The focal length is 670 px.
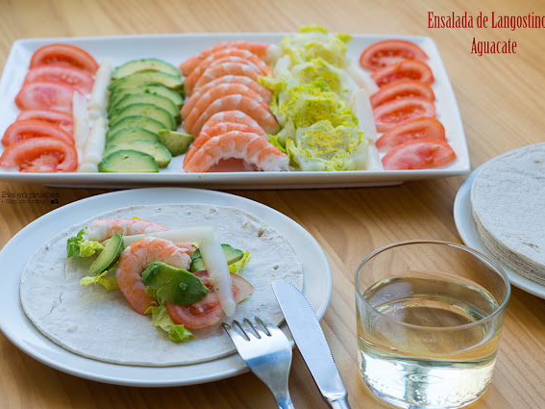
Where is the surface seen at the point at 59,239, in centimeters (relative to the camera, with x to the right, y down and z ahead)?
(-66, 11, 205)

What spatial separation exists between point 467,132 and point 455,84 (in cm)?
45

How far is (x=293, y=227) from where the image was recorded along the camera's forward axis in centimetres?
210

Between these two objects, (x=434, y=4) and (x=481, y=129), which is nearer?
(x=481, y=129)

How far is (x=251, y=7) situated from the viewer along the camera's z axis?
3803 mm

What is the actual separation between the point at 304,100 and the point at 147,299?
3.73 ft

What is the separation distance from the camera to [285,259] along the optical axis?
198 cm

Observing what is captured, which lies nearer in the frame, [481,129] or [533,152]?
[533,152]

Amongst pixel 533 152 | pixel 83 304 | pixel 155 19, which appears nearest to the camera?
pixel 83 304

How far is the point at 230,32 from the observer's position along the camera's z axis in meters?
3.62

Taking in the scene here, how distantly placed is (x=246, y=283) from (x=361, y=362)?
0.39 m

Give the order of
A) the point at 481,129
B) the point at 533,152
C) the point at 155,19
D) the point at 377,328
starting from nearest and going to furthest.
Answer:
1. the point at 377,328
2. the point at 533,152
3. the point at 481,129
4. the point at 155,19

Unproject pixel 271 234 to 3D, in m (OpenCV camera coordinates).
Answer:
(0.00, 0.09, 2.08)

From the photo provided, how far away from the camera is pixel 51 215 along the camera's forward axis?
7.06ft

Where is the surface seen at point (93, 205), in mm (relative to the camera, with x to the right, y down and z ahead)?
(-595, 3, 2223)

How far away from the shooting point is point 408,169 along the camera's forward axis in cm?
246

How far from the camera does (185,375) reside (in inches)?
62.7

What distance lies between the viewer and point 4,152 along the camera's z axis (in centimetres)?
246

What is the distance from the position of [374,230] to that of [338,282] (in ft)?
1.04

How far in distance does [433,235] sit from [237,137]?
78 centimetres

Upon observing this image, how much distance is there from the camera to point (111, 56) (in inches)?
127

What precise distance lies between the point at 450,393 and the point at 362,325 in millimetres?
243
